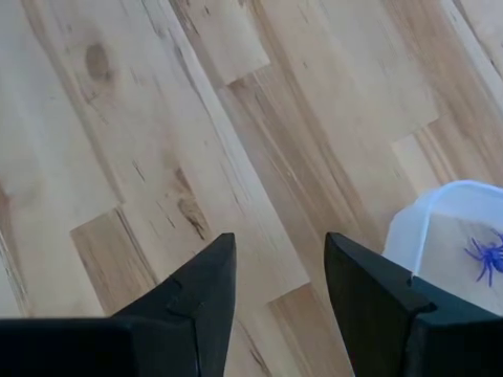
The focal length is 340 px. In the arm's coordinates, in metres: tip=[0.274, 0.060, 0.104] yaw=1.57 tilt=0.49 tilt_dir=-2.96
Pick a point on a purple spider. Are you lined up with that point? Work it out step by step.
Purple spider: at (494, 257)
Going straight down, the gripper lands at: (286, 237)
Offset right in the image ≈ 0.132 m
Offset up in the image ≈ -0.013 m
Image right, in the arm's axes = (cos(yaw), sin(yaw)) = (cos(1.57), sin(1.57)) = (0.001, 1.000)
Image up, in the arm's axes = (-sin(yaw), cos(yaw)) = (-1.000, 0.001)
Move = offset right · image right + offset up · image up = 0.132 · (0.001, 1.000) + (-0.013) · (-1.000, 0.001) = (0.013, 0.132) m
Target = tip + move = (0.274, 0.060) + (0.013, 0.132) = (0.287, 0.192) m
Length of the move = √(0.013² + 0.132²) = 0.133 m
Lined up (within 0.02 m)? 0.133 ≥ 0.02, so no
